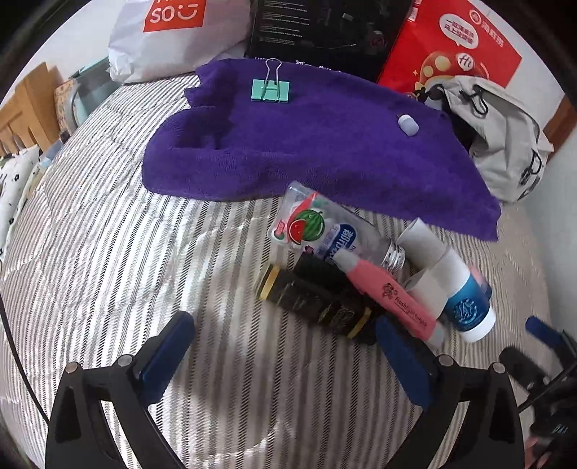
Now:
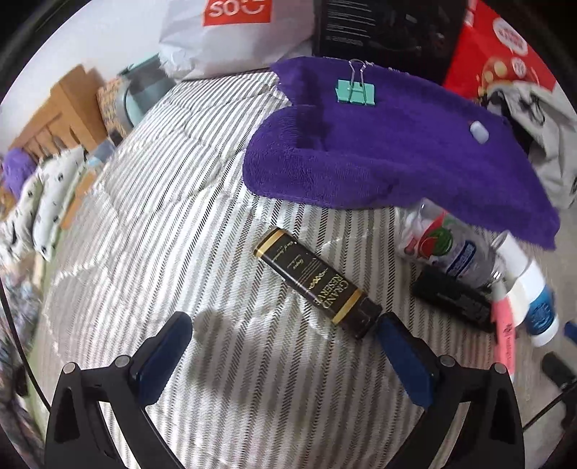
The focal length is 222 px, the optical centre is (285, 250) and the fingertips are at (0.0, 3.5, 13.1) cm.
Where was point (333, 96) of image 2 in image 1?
[247, 95]
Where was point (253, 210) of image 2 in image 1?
[147, 206]
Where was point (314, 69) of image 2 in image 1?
[238, 70]
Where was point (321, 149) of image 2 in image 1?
[209, 147]
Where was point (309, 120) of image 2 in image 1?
[207, 120]
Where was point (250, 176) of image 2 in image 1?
[146, 175]
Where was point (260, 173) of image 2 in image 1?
[153, 172]
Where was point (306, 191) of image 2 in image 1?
[188, 186]
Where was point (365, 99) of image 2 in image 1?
[279, 97]
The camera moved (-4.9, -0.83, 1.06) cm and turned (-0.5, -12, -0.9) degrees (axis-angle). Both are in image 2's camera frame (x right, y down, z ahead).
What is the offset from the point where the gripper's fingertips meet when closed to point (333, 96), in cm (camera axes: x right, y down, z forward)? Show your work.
Match in image 1: (247, 95)
Lens distortion: too large to triangulate
Depth ~ 19.7 cm
Right of the camera ~ 5.3 cm
Down from the camera ~ -17.0 cm
Offset = (right, down, depth) - fingertips = (5.3, -17.0, 19.7) - (0.0, 3.5, 13.1) = (5.3, -20.5, 6.6) cm
Between the fingers? no
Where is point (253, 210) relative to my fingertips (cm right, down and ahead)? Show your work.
Match in image 1: (147, 206)
Lens distortion: too large to triangulate
Depth ~ 14.8 cm
Right of the camera = (x - centre x) * depth / focal length = (253 - 285) * 14.8 / 222 = -2.1 cm
Down from the camera = (y - centre y) * depth / focal length = (210 - 250) * 14.8 / 222 = -2.7 cm
Offset = (right, down, depth) - fingertips = (-2.1, -2.7, 14.8) - (0.0, 3.5, 13.1) = (-2.1, -6.2, 1.7) cm
Between the fingers? no
